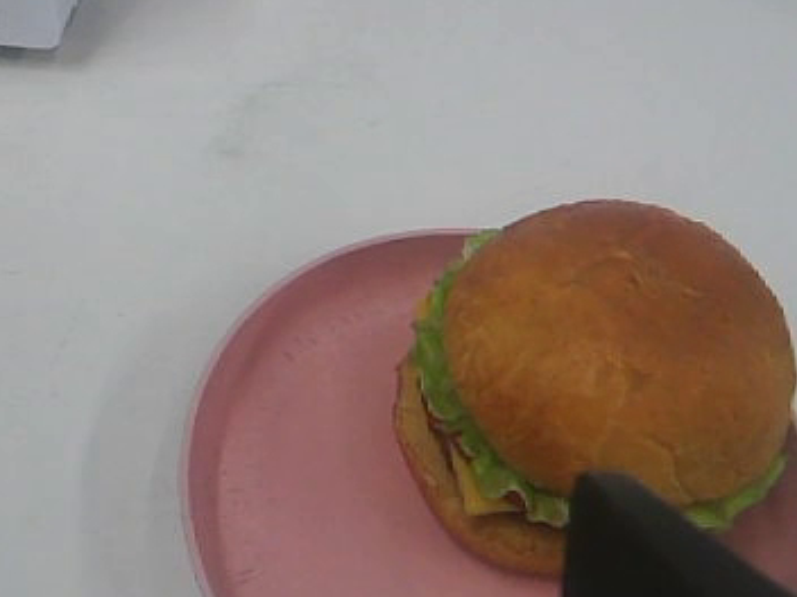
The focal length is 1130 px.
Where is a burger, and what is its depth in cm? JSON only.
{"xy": [598, 333], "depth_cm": 31.6}
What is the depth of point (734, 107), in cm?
53.2
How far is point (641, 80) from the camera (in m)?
0.543
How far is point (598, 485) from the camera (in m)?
0.116
